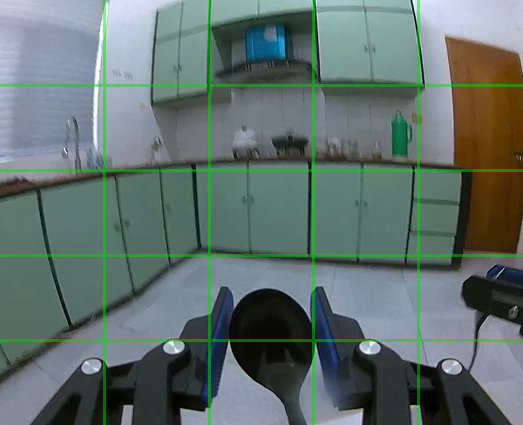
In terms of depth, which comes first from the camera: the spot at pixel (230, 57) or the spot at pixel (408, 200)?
the spot at pixel (408, 200)
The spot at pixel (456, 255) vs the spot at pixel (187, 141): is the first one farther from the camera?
no
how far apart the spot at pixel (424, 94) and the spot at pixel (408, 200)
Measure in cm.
around 108 centimetres
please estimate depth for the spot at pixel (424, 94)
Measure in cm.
around 198 centimetres
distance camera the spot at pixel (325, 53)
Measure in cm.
around 179 centimetres
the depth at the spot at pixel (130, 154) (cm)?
around 221 centimetres
